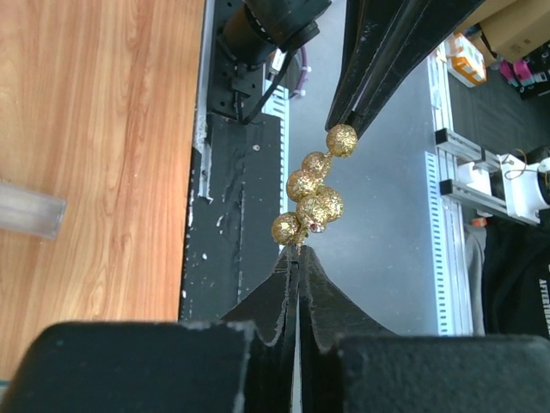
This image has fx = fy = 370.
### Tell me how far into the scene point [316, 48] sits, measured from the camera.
roughly 0.571 metres

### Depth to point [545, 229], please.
roughly 0.896 metres

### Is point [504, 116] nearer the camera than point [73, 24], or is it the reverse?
point [73, 24]

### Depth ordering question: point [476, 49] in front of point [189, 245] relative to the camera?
no

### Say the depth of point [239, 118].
roughly 0.452 metres

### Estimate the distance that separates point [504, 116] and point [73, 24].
roughly 3.746 metres

